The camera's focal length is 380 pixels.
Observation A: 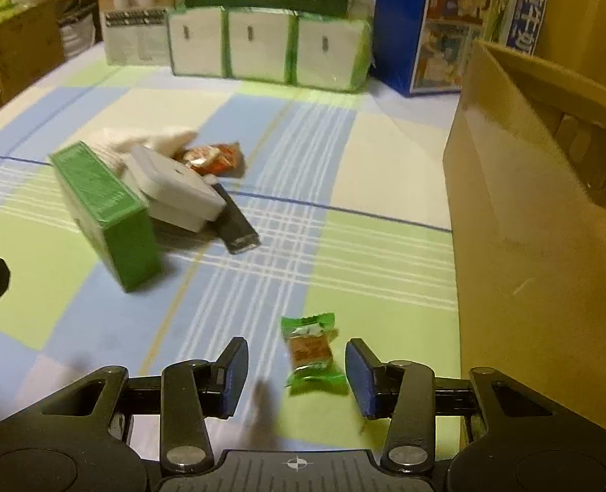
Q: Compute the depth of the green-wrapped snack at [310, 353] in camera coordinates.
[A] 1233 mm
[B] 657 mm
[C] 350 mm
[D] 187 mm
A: [D] 187 mm
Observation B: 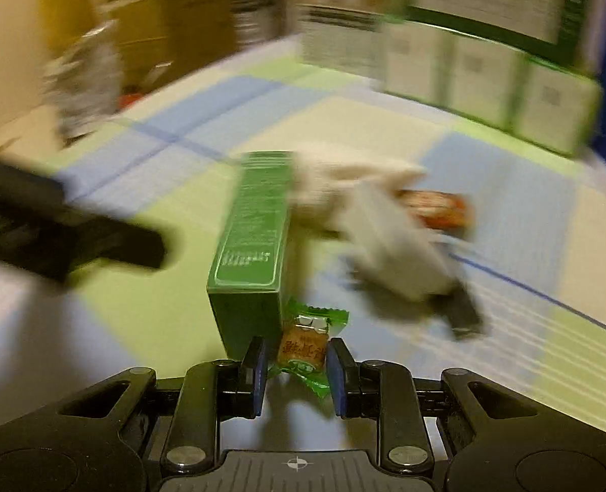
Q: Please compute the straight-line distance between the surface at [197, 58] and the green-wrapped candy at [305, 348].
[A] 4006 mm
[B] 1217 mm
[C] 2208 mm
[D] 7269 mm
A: [B] 1217 mm
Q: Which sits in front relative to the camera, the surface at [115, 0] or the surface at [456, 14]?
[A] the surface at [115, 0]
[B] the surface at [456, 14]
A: [B] the surface at [456, 14]
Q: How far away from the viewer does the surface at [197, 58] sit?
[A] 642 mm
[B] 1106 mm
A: [B] 1106 mm
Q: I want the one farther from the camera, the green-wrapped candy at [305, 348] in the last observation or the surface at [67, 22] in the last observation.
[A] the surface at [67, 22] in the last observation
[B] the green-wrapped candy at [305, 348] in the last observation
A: [A] the surface at [67, 22] in the last observation
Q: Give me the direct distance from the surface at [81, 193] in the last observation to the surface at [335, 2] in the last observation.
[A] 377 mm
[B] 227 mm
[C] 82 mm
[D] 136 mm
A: [A] 377 mm
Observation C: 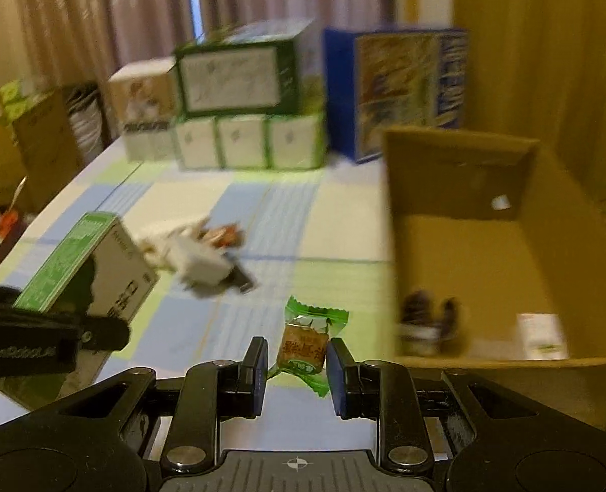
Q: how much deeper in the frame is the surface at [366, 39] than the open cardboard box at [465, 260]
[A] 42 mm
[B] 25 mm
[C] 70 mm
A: [C] 70 mm
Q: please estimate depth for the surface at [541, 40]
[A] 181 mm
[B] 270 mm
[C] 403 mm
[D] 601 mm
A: [D] 601 mm
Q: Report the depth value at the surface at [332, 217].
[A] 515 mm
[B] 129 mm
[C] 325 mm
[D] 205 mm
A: [A] 515 mm
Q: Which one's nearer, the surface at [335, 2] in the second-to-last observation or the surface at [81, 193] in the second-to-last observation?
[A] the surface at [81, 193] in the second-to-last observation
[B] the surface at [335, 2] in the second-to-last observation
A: [A] the surface at [81, 193] in the second-to-last observation
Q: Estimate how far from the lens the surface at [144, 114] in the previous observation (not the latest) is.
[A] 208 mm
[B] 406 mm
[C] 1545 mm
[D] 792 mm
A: [B] 406 mm
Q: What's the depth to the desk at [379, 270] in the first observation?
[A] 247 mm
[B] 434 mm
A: [A] 247 mm
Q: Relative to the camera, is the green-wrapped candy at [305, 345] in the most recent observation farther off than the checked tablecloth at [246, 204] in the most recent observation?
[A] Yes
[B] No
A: [B] No
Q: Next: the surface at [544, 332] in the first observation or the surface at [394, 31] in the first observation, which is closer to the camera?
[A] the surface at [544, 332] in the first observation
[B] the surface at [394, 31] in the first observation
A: [A] the surface at [544, 332] in the first observation
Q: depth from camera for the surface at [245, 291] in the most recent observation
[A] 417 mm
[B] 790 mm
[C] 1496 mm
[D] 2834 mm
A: [A] 417 mm
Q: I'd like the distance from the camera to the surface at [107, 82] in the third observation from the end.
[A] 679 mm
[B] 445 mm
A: [B] 445 mm
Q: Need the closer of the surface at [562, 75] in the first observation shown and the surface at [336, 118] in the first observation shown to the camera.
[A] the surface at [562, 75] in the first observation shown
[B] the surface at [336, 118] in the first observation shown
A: [A] the surface at [562, 75] in the first observation shown
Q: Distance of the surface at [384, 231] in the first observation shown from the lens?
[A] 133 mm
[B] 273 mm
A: [B] 273 mm
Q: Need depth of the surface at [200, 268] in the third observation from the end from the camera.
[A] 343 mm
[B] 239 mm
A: [B] 239 mm
